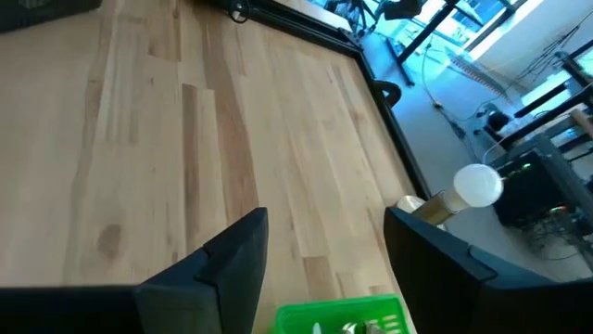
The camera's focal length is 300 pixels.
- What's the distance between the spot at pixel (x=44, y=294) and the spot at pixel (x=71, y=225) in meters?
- About 0.285 metres
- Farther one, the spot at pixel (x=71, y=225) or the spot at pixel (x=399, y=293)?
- The spot at pixel (x=399, y=293)
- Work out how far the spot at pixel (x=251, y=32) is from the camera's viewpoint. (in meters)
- About 0.566 metres
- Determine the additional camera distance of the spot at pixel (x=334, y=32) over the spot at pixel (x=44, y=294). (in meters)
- About 0.690 metres
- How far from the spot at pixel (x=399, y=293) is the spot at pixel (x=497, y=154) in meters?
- About 3.337 metres
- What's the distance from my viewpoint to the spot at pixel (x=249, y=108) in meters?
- About 0.456 metres
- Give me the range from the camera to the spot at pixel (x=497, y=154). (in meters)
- About 3.132 metres
